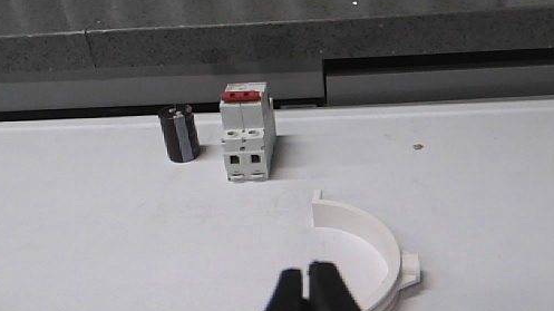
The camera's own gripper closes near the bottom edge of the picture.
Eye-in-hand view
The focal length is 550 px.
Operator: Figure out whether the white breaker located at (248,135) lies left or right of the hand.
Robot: Relative to my fingers, the white breaker located at (248,135) is on my left.
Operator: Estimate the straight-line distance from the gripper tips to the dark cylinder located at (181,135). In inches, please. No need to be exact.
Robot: Right now, the dark cylinder located at (181,135) is 16 inches from the gripper tips.
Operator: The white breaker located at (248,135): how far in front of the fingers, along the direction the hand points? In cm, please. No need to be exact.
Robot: The forward offset of the white breaker located at (248,135) from the gripper's fingertips along the approach axis is 33 centimetres.
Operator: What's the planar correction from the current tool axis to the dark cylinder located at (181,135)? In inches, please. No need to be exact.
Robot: The in-plane displacement from the gripper axis to the dark cylinder located at (181,135) amounts to 5 inches left and 3 inches down.
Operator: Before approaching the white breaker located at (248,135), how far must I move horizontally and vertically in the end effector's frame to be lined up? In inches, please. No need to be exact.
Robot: To line the gripper up with the white breaker located at (248,135) in its own frame, it should move 2 inches left and 3 inches down.
